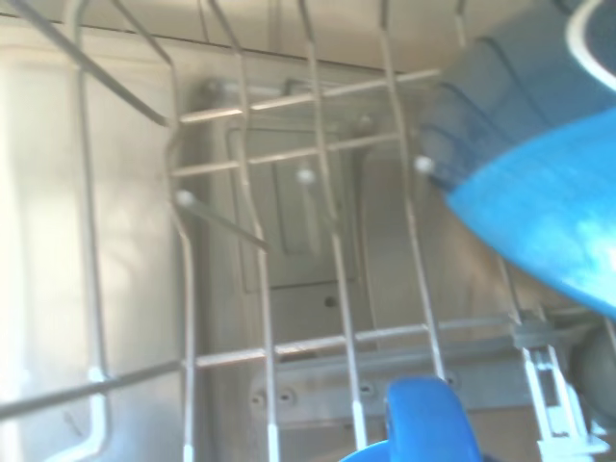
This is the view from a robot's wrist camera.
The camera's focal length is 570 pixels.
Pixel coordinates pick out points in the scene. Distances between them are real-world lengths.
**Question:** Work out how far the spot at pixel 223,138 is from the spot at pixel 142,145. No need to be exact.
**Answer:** Roughly 2 inches.

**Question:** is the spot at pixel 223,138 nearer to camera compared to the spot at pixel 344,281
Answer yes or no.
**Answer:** no

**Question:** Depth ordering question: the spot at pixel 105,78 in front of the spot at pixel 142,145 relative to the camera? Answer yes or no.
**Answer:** yes

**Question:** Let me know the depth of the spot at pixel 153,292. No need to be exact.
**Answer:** I'd estimate 12 inches.

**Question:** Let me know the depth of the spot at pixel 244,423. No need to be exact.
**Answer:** It's roughly 12 inches from the lens.

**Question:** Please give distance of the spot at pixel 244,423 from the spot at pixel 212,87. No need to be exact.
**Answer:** ~7 inches

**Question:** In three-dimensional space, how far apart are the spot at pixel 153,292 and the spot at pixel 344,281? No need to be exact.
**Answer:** Roughly 4 inches in a straight line.

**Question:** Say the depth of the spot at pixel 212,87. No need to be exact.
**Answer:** The camera is 13 inches from the spot at pixel 212,87.

